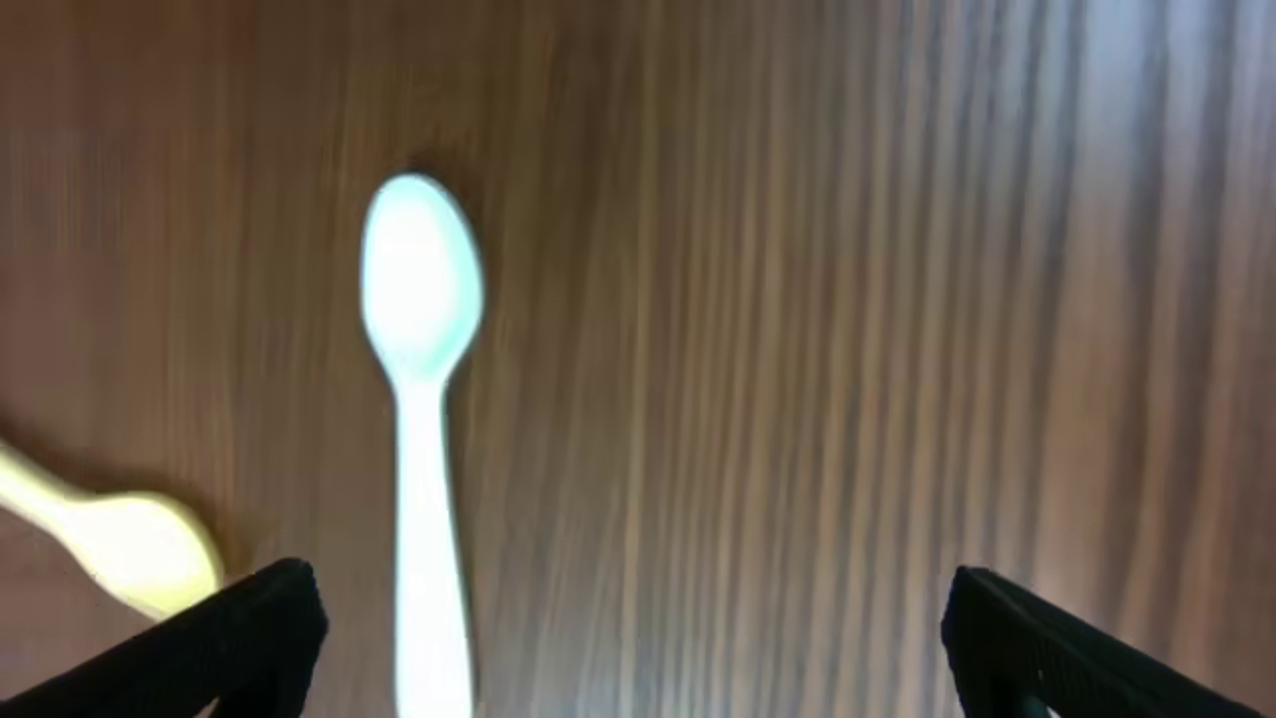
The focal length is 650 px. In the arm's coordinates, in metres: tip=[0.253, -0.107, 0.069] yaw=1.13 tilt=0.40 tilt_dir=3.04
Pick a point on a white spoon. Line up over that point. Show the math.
White spoon: at (421, 401)
Where the gripper would land: (676, 470)
Offset right in the image: about -0.073 m
Offset up in the image: about 0.018 m
Image right, in the arm's axes = (cos(yaw), sin(yaw)) = (cos(1.13), sin(1.13)) = (0.427, 0.904)
Image up, in the arm's axes = (-sin(yaw), cos(yaw)) = (-0.904, 0.427)
Move = offset right * image right + offset up * image up = -0.073 * (0.427, 0.904) + 0.018 * (-0.904, 0.427) = (-0.047, -0.058) m
Target = tip + move = (0.253, -0.107) + (-0.047, -0.058) = (0.206, -0.165) m
Distance to move = sqrt((-0.047)^2 + (-0.058)^2) = 0.075 m
Lined up before the move (within 0.02 m)? 0.075 >= 0.02, so no
